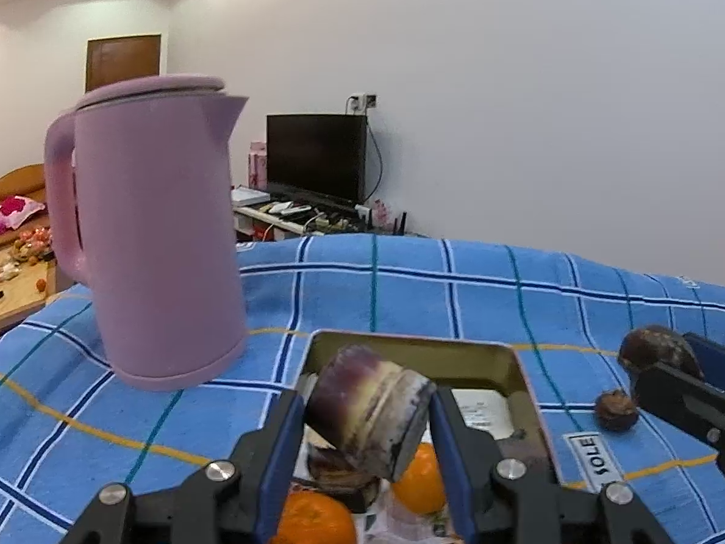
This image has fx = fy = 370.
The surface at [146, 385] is 0.0 centimeters above the work surface.
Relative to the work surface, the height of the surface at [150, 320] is 5.8 centimeters.
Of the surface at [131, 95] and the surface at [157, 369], the surface at [131, 95] is higher.
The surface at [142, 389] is 0.0 centimeters above the work surface.
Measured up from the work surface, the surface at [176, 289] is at 7.8 centimeters.
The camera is 18.7 centimeters above the work surface.
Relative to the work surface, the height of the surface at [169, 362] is 2.2 centimeters.
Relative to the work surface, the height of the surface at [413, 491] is 2.1 centimeters.
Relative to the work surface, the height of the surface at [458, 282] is 3.8 centimeters.
